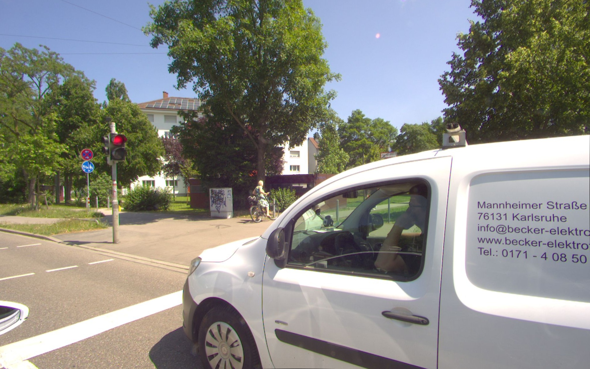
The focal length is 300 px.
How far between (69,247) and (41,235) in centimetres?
265

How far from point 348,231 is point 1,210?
86.1 feet

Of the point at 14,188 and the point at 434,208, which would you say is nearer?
the point at 434,208

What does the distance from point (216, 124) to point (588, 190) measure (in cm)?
1736

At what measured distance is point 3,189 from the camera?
32.8 m

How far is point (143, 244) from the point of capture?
836 cm

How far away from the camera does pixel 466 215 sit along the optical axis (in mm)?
1500

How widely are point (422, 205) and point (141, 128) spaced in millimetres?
32700

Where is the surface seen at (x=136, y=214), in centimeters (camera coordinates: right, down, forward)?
(-881, 129, 1671)

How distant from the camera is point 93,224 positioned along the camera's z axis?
11300 millimetres

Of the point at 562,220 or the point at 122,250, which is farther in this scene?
the point at 122,250

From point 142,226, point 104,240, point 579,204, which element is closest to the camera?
point 579,204

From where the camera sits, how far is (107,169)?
92.3 ft

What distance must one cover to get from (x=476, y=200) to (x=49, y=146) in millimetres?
23188

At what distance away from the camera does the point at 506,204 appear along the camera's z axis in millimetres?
1440

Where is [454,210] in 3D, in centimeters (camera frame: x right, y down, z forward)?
(79, 10, 149)

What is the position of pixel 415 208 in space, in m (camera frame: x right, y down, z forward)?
(0.73, 0.10, 1.82)

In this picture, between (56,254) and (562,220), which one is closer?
(562,220)

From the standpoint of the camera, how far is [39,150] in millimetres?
17881

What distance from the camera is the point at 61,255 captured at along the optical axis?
23.5 ft

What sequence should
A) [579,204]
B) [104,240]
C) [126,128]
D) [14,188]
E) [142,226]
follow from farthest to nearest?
[14,188] > [126,128] > [142,226] > [104,240] > [579,204]

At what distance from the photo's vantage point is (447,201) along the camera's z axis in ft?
4.98

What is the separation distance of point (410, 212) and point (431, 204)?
13cm
